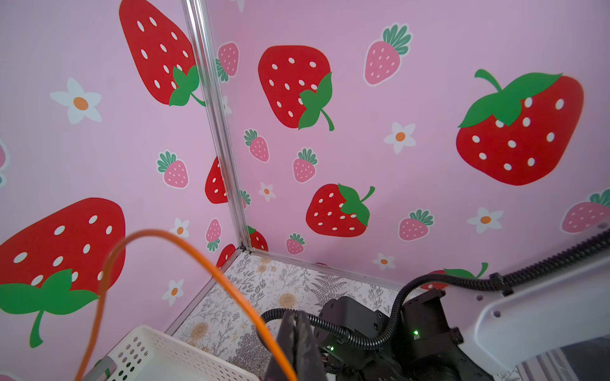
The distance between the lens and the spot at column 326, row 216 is 62 centimetres.
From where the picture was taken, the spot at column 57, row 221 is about 34 centimetres away.
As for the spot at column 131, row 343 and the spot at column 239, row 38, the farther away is the spot at column 239, row 38.
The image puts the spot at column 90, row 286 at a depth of 38 centimetres.
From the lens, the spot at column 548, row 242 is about 44 centimetres away.
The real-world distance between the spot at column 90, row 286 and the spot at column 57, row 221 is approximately 12 centimetres.
